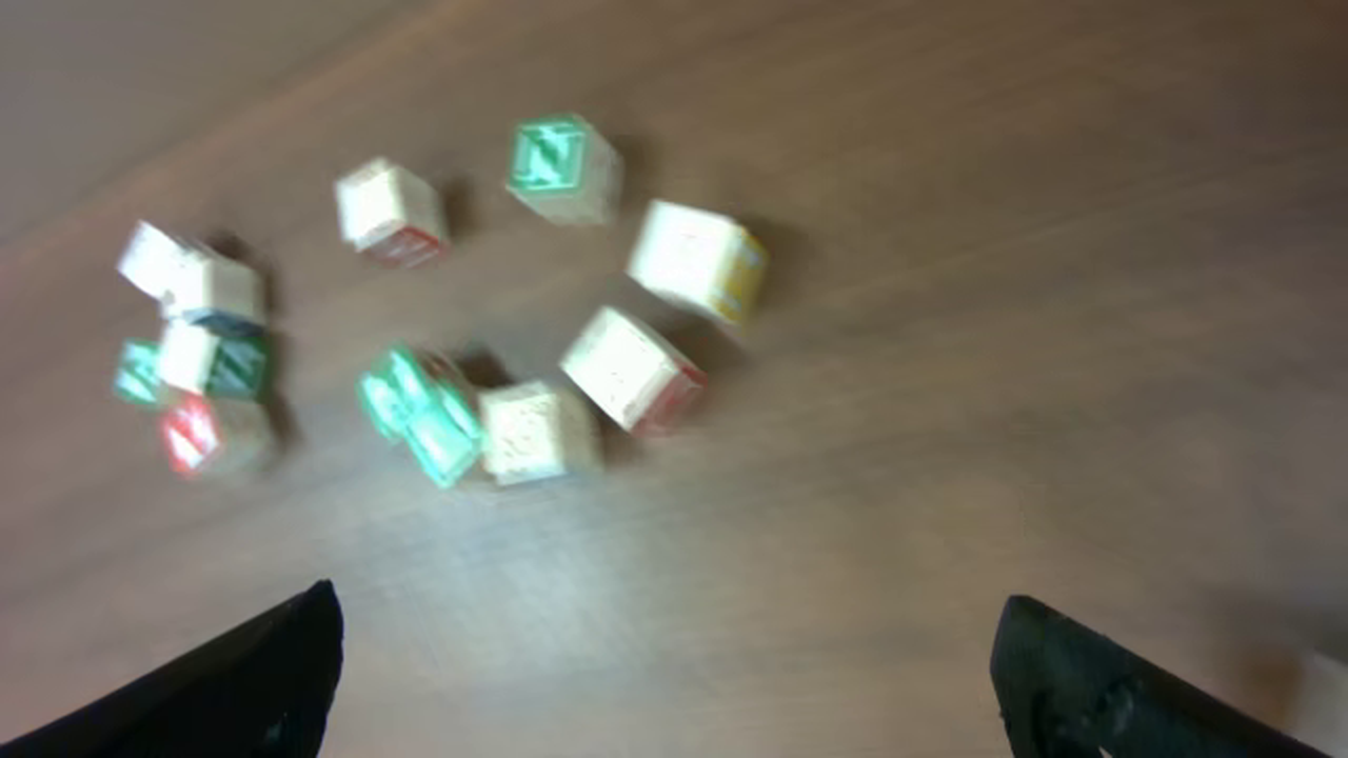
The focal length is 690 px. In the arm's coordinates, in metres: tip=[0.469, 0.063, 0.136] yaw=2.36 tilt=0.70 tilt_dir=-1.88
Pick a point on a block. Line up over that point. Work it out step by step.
Block: pixel (624, 367)
Where the gripper would land: (824, 558)
Gap right in the picture ≈ -0.061 m
Gap up in the picture ≈ 0.063 m
Picture right, in the arm's axes = (cos(yaw), sin(yaw)) = (cos(2.36), sin(2.36)) = (-0.710, 0.704)
Picture up, in the arm's axes = (-sin(yaw), cos(yaw)) = (-0.704, -0.710)
Move = gap right × picture right + gap up × picture up = -0.061 × (-0.710, 0.704) + 0.063 × (-0.704, -0.710) = (-0.001, -0.088) m
Goal = tip + move = (0.469, 0.063) + (-0.001, -0.088) = (0.468, -0.025) m
Length of the move = √((-0.001)² + (-0.088)²) = 0.088 m
Lined up before the move (within 0.02 m)? 0.088 ≥ 0.02, so no
